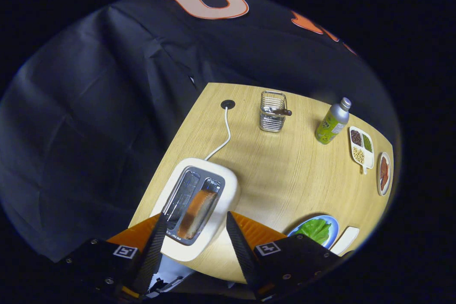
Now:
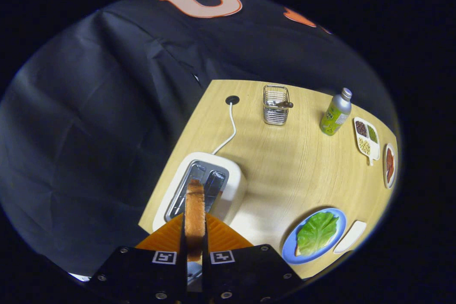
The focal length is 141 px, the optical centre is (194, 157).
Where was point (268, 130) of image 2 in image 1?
[263, 137]
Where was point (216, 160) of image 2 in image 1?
[211, 167]
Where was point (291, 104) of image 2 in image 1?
[289, 112]
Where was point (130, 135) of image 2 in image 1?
[122, 136]
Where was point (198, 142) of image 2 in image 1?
[192, 146]
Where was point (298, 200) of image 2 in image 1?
[291, 207]
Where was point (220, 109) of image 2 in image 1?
[215, 112]
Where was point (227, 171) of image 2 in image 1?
[223, 179]
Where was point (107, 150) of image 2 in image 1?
[97, 150]
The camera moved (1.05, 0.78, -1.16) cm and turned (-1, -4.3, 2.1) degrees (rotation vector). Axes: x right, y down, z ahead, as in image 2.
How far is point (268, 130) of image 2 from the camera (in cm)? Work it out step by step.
Same point in image 1: (263, 137)
Lens distortion: too large to triangulate
Depth ≈ 39.2 cm
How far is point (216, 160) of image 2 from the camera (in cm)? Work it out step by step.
Same point in image 1: (211, 167)
Lens distortion: small
With the camera's turn undone = (211, 167) rotated by (1, 4.3, -2.1) degrees = (222, 164)
Disparity in x = 222 − 216 = 6 px, too small to triangulate
Depth ≈ 25.6 cm
